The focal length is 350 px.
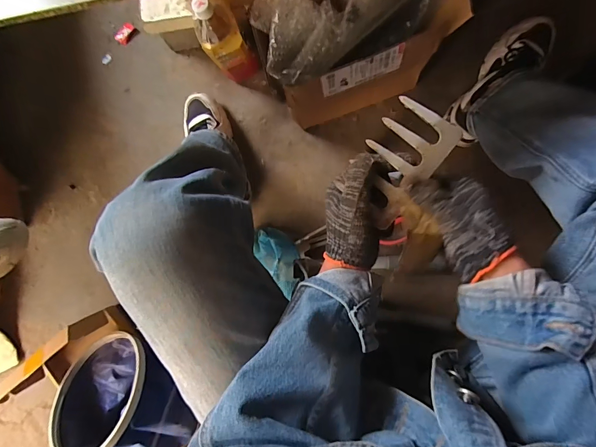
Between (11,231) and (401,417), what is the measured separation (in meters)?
0.554

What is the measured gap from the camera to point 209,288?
32.8 centimetres

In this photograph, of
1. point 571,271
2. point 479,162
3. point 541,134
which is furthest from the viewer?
point 479,162

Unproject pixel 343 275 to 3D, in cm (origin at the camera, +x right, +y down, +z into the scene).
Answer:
(4.7, 5.4, 36.6)

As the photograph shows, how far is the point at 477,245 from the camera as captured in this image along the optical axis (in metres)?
0.331

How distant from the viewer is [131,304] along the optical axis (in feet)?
1.046

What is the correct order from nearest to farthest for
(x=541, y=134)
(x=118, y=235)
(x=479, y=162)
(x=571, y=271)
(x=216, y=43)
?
(x=118, y=235)
(x=571, y=271)
(x=541, y=134)
(x=216, y=43)
(x=479, y=162)

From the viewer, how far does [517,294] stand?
0.314 meters

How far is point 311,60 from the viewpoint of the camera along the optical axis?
50.2 centimetres

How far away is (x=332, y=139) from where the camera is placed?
30.29 inches

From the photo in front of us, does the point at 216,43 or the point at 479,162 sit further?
the point at 479,162

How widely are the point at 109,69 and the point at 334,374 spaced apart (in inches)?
33.25

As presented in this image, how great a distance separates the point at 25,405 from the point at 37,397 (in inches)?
1.41

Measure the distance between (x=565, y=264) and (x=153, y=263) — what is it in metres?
0.440

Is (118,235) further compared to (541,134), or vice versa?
(541,134)

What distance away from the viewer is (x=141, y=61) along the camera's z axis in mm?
813

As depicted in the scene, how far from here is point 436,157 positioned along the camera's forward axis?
352 mm

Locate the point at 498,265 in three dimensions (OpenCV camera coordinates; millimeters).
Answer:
(188, 40, 331)

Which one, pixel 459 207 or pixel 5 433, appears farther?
pixel 5 433

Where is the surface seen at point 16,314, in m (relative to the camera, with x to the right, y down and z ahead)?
(-0.665, 0.215, 0.834)

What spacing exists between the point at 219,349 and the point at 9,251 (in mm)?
391

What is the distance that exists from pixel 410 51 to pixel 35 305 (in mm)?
988

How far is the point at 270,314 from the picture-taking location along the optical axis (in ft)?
1.279
